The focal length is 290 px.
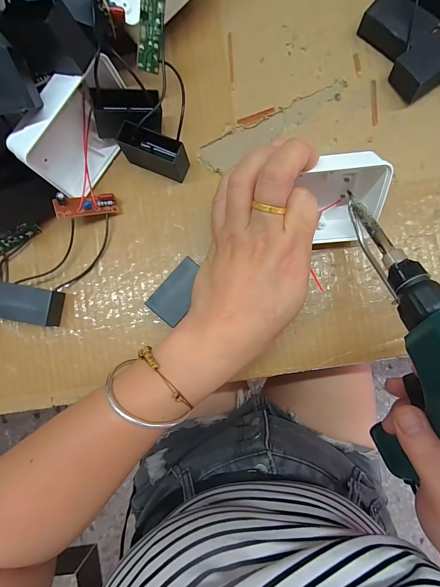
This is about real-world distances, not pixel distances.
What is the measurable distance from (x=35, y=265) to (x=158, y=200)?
0.115 metres

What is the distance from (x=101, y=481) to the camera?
0.183 metres

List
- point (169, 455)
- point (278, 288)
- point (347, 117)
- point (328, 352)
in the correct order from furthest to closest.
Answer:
point (169, 455), point (347, 117), point (328, 352), point (278, 288)

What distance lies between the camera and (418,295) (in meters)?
0.156

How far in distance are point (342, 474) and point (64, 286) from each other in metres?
0.360

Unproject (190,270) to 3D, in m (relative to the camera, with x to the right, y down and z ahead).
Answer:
(-0.022, -0.016, 0.216)

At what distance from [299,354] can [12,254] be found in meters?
0.246

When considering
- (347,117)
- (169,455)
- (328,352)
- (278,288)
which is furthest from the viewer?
(169,455)

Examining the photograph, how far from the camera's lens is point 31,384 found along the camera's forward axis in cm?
23.4

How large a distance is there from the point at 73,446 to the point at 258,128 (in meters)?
0.268

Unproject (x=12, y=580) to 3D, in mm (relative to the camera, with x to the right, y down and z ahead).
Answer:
(-127, 177, 171)

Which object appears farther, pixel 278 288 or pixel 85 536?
pixel 85 536

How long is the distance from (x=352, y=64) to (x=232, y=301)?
0.224 metres

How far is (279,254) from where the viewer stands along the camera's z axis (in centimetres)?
16.9

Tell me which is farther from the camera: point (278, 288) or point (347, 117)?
point (347, 117)

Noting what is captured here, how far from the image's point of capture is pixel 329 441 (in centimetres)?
37.6

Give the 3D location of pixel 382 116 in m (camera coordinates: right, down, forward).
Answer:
(0.129, -0.139, 0.238)

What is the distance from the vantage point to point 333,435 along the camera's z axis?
0.377 metres

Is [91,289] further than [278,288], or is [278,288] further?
[91,289]

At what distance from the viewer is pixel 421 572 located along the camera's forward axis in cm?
16.2

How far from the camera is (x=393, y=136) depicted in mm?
235

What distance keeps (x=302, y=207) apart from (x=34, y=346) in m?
0.228

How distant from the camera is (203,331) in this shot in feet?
0.598
